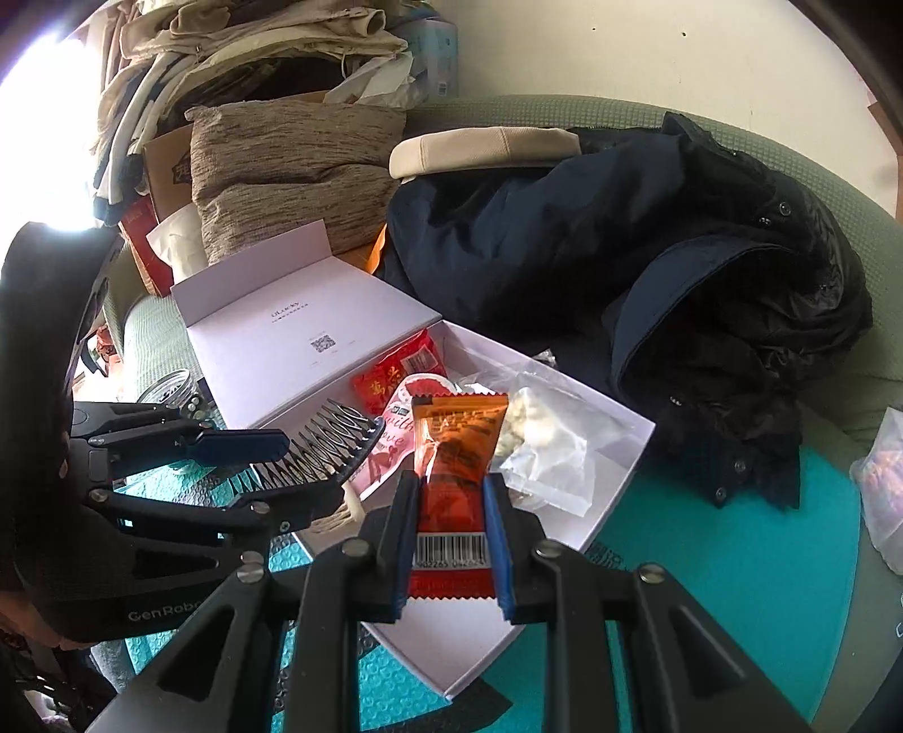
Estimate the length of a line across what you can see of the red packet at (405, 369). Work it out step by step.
Real size: about 8.2 cm
Opposite edges: (359, 396), (437, 351)
Size in pixels = sqrt((437 - 359)^2 + (396 - 351)^2) = 90 px
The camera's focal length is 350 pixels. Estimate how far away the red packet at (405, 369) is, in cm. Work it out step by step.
Distance from the camera = focal length * real size / size in pixels = 350 * 8.2 / 90 = 31.9 cm
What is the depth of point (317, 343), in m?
0.30
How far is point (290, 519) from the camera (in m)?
0.12
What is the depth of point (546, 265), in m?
0.24
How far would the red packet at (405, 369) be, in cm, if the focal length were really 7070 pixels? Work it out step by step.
Distance from the camera = focal length * real size / size in pixels = 7070 * 8.2 / 90 = 644.2 cm
